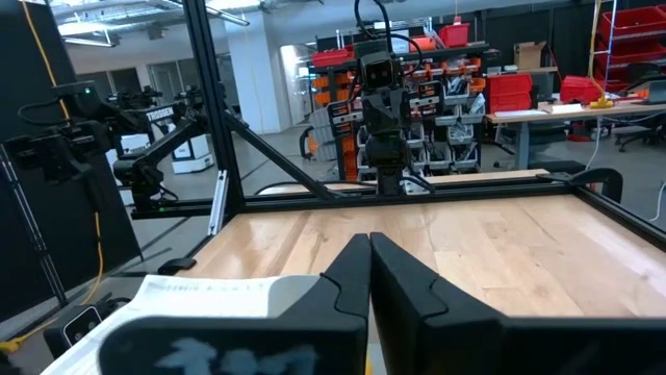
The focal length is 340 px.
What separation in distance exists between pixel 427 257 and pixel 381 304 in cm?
45.2

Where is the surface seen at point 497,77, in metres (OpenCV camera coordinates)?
(1.088, -0.746, 2.228)

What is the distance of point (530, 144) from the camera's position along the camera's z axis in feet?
10.018

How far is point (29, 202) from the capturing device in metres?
1.957

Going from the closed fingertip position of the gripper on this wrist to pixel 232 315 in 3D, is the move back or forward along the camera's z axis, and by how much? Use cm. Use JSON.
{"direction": "forward", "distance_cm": 30.6}

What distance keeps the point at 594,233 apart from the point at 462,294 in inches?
23.24

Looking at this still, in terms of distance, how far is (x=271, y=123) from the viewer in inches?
209.37

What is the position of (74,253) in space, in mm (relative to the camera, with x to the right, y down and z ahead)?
(-1681, 411, 2164)

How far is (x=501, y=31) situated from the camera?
389.8cm

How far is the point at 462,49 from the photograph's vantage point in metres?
2.167

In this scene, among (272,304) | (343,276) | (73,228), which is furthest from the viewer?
(73,228)

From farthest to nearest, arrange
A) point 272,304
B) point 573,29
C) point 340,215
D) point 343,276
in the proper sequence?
point 573,29 > point 340,215 > point 272,304 > point 343,276

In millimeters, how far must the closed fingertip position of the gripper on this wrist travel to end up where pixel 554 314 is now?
365

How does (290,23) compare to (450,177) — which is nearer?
(450,177)

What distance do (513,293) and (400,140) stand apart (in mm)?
375

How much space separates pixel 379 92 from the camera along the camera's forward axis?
544 mm

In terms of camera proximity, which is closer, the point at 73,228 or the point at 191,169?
the point at 73,228

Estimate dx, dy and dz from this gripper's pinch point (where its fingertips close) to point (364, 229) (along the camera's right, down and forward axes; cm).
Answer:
(4.7, 5.5, 52.2)

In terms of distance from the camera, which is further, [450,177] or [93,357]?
[450,177]

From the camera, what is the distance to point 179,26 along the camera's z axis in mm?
4717

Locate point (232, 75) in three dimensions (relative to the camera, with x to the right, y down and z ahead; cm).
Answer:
(-156.7, -176.7, 519.4)

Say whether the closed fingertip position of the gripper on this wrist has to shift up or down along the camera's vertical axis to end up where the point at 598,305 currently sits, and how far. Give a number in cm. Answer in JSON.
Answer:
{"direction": "down", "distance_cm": 10.9}

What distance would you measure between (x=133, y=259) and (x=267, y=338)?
2.927 meters

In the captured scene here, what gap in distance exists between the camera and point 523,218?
596mm

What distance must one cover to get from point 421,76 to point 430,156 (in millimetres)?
543

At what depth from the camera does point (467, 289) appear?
0.428 m

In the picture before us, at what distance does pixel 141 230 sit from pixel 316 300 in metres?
3.542
